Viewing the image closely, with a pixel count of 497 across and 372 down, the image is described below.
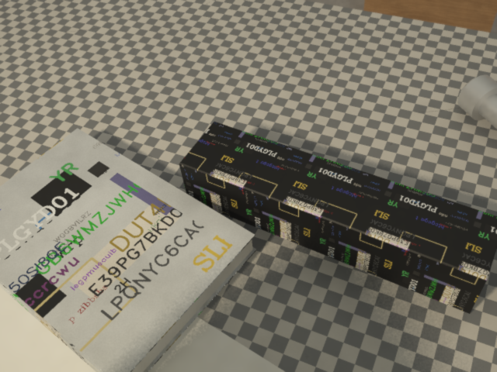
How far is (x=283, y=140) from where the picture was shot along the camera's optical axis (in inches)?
16.91

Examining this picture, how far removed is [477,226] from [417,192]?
0.130ft

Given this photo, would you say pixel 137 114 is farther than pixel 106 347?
Yes

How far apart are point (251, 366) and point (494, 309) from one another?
0.489 feet

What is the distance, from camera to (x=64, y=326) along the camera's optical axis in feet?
1.041

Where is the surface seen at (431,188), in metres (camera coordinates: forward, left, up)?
(0.388, -0.130, -0.002)

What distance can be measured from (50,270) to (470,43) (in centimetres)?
40.1

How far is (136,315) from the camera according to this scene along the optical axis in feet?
1.045

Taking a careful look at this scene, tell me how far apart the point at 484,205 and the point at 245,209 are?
165 millimetres

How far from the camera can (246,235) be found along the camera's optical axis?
1.148 ft

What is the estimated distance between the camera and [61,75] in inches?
19.88

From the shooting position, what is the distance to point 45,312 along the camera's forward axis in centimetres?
32.4

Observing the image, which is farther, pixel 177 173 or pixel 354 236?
pixel 177 173

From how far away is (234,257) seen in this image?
1.114ft

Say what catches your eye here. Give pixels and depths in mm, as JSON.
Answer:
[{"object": "box", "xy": [345, 214], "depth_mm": 328}]

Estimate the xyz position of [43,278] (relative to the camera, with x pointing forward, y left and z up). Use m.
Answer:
(0.340, 0.128, -0.058)

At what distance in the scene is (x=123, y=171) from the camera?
15.51 inches

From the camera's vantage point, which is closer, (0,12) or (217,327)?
(217,327)
